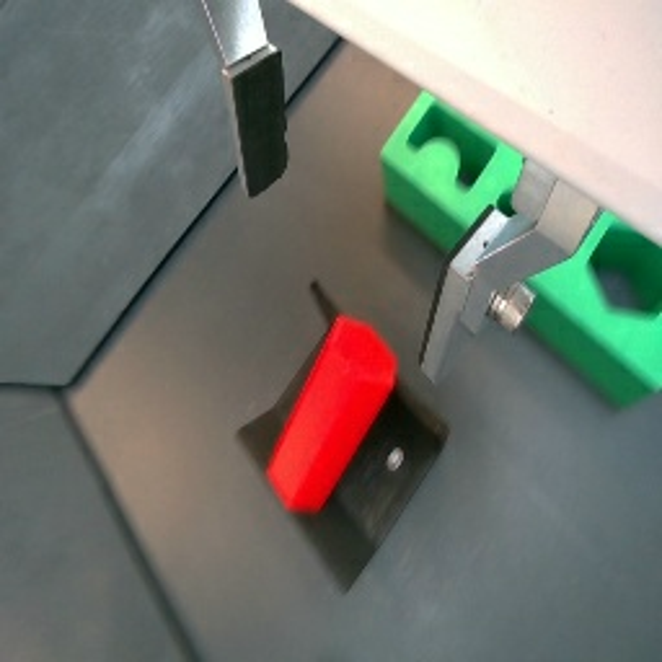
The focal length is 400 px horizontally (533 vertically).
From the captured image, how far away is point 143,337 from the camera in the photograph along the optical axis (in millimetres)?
397

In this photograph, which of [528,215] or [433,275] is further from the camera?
[433,275]

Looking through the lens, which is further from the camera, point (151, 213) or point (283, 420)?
point (151, 213)

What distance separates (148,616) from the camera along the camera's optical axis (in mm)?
315

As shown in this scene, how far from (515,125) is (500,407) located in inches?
10.57

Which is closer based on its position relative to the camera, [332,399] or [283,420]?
[332,399]

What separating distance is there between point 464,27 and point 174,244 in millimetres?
380

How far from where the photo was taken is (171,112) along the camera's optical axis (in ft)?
1.271

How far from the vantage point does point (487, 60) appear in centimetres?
7.1

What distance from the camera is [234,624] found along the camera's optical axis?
0.315 metres

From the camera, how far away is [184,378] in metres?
0.377

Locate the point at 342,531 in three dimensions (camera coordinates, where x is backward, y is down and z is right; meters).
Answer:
(-0.295, 0.110, 0.014)

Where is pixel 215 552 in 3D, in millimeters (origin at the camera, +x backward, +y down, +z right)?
(-332, 137, -89)

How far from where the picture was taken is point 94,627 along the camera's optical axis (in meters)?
0.300

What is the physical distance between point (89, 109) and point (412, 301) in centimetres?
32.1

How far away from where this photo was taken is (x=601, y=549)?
274 millimetres

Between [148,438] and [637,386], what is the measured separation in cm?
38.5
